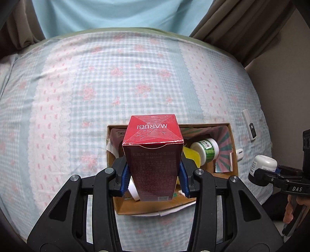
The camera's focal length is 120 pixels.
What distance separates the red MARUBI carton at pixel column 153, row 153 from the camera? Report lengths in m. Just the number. 0.082
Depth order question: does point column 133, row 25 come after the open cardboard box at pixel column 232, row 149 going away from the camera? Yes.
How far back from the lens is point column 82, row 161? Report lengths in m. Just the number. 0.251
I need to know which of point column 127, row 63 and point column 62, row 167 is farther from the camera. point column 127, row 63
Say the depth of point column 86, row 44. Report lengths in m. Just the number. 0.370
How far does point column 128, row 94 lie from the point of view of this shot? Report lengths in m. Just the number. 0.348
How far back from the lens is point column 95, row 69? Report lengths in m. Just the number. 0.346
